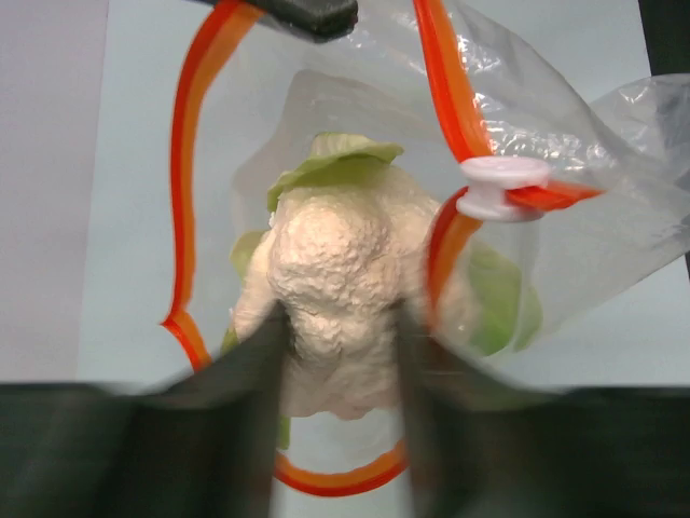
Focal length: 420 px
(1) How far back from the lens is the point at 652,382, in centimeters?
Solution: 25.7
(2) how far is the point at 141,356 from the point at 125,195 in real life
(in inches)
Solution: 9.0
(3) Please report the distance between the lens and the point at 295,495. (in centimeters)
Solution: 37.3
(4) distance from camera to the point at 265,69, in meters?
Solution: 0.473
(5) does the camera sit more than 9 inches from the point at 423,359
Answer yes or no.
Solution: No
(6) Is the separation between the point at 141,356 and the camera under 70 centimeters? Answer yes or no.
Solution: Yes
